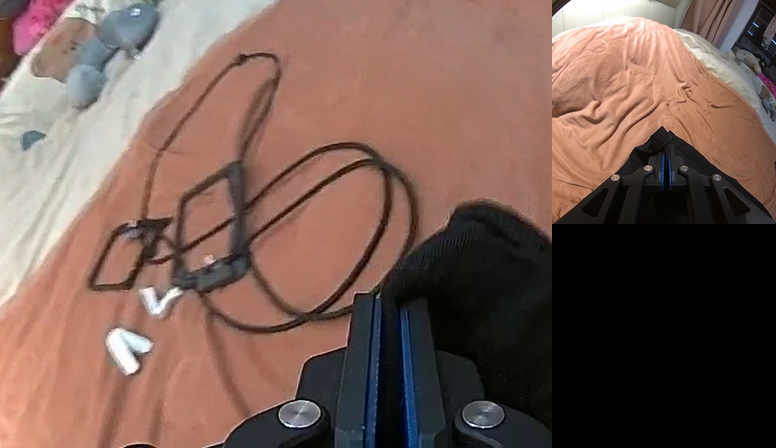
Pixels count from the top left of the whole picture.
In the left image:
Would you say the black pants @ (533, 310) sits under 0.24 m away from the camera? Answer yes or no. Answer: yes
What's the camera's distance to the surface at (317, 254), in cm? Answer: about 30.5 cm
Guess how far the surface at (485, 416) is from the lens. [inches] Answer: about 3.1 in
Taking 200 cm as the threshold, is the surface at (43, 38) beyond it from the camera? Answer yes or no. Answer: no
